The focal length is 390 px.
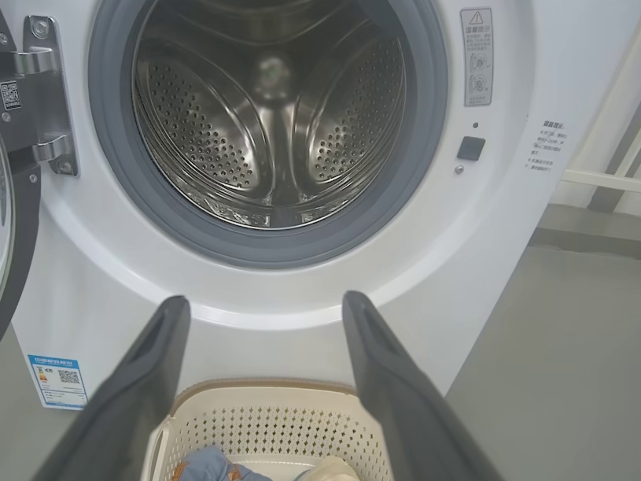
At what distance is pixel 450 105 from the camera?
371mm

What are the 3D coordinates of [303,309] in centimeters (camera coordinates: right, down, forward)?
(-2.0, 8.5, 47.7)

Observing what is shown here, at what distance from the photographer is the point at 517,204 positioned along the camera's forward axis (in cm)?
41.2

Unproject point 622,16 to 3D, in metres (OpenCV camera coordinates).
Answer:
(0.244, -0.181, 0.329)

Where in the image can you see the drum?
(268, 104)

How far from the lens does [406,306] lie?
1.541 feet

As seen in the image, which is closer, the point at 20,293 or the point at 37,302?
the point at 20,293

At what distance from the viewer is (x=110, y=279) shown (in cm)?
40.3

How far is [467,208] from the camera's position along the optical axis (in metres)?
0.422

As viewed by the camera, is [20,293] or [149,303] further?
[149,303]

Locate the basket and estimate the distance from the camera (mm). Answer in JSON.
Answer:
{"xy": [266, 427], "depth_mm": 527}

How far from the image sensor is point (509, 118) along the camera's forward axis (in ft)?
1.232

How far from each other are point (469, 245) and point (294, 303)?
20.4 cm

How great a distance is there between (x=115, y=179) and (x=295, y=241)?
0.649 feet

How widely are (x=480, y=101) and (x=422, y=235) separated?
14.4cm

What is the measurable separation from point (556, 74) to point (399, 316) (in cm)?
28.5

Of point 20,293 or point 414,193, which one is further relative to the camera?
point 414,193

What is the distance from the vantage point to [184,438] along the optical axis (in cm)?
46.6

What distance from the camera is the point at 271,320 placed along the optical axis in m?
0.472
